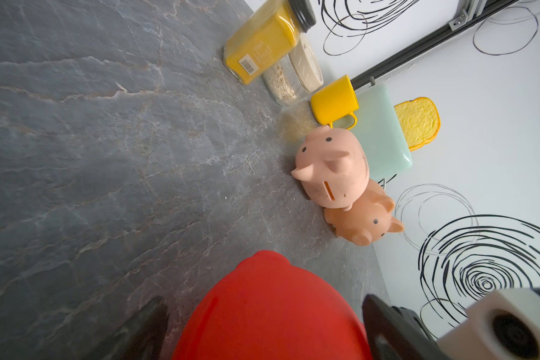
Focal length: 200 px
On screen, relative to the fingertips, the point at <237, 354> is lower.
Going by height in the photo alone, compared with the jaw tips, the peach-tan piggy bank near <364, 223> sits higher.
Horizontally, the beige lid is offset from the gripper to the right.
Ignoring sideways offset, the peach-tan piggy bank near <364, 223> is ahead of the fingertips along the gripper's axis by 20.2 centimetres.
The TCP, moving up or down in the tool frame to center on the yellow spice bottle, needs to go 12.0 centimetres up.
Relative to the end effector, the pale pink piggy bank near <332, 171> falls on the right.
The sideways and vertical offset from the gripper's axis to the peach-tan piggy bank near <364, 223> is 16.4 centimetres to the right and 11.4 centimetres down.
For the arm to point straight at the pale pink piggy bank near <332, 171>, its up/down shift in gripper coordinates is 2.1 centimetres down.
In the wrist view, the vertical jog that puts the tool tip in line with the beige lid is 10.1 centimetres up.
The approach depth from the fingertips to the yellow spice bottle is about 20.1 centimetres.
